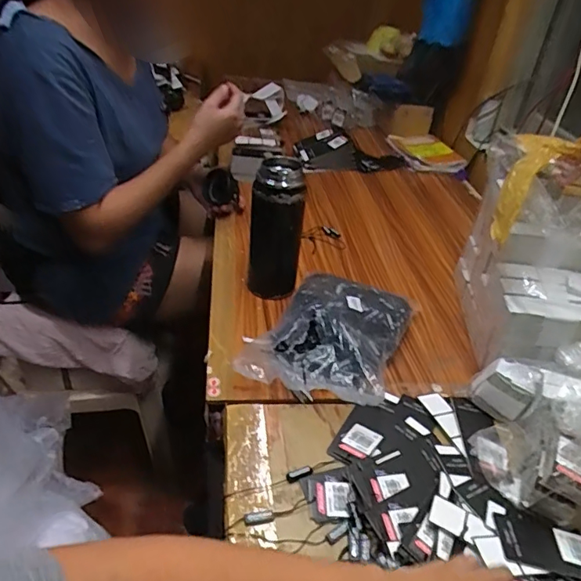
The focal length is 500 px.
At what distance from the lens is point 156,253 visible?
1.00m

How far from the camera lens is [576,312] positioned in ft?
1.85

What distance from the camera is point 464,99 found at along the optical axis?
1.28 meters

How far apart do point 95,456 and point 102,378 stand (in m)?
0.23

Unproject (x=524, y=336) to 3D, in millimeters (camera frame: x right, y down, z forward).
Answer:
(279, 55, 596)

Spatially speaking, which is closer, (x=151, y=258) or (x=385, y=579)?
(x=385, y=579)

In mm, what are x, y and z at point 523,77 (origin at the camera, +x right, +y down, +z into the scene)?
(542, -496, 1162)

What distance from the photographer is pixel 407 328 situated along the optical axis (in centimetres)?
71.1

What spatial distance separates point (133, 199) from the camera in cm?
83.0

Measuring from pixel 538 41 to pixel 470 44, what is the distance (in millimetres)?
170

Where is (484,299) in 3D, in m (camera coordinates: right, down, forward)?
(0.267, 0.012, 0.689)

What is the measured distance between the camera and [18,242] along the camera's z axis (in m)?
0.99

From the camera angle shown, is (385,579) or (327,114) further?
(327,114)

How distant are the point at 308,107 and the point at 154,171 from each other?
88.4 cm

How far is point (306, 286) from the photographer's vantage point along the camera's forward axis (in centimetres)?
75.9

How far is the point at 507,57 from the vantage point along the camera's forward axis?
1.18 m

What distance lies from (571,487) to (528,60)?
102.8cm

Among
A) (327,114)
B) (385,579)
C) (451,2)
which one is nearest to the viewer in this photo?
(385,579)

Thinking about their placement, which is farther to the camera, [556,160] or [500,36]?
[500,36]

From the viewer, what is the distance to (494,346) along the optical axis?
24.70 inches

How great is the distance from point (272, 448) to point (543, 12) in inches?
44.07

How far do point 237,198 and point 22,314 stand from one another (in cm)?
52.9

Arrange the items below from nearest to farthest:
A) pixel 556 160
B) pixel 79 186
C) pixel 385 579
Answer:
1. pixel 385 579
2. pixel 556 160
3. pixel 79 186
